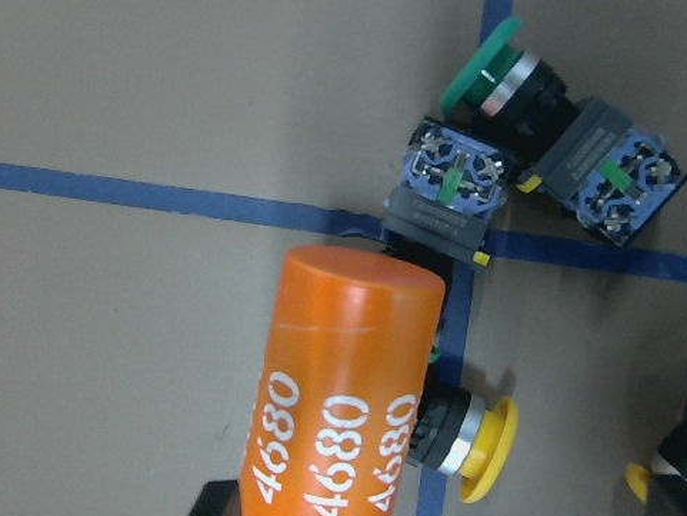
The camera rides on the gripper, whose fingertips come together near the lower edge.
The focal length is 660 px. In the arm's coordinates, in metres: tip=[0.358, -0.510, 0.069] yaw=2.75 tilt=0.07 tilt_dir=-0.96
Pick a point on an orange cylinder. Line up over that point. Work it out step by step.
Orange cylinder: pixel (356, 319)
Where the gripper would land: (435, 415)
Offset right in the image ≈ -0.020 m
Offset up in the image ≈ 0.040 m
Image right, in the arm's axes = (cos(yaw), sin(yaw)) = (cos(2.75), sin(2.75)) = (-0.924, 0.382)
Image up, in the arm's axes = (-sin(yaw), cos(yaw)) = (-0.382, -0.924)
Move = offset right × image right + offset up × image up = -0.020 × (-0.924, 0.382) + 0.040 × (-0.382, -0.924) = (0.003, -0.045) m
Goal = tip + move = (0.358, -0.510) + (0.003, -0.045) = (0.361, -0.555) m
Distance to move = √(0.003² + (-0.045)²) = 0.045 m
Lined up already (within 0.02 m)? 0.045 ≥ 0.02, so no
